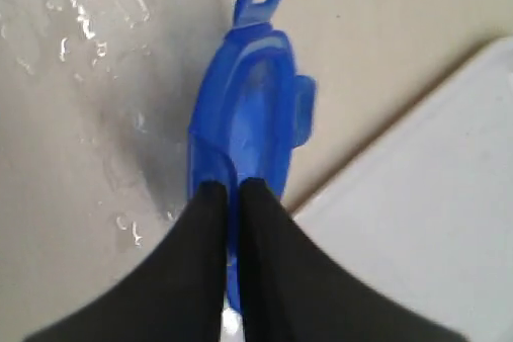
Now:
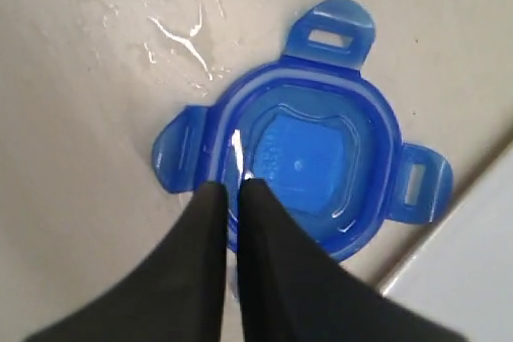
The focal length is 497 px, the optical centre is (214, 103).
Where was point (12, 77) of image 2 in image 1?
out of view
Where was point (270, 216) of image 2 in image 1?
on the gripper
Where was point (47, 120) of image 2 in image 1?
out of view
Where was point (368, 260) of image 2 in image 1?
hidden
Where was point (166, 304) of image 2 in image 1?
on the gripper
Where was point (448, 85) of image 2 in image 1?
[359, 61]
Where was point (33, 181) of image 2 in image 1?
out of view
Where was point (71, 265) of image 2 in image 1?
out of view
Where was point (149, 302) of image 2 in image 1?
on the gripper
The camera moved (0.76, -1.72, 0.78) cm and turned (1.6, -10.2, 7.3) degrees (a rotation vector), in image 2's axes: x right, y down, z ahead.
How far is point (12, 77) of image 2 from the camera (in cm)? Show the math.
Same point in image 1: out of view, so can't triangulate
Depth by eye: about 17.4 cm
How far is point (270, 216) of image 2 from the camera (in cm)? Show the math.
Same point in image 1: it moves with the camera, so can't triangulate
Depth by eye: about 9.5 cm
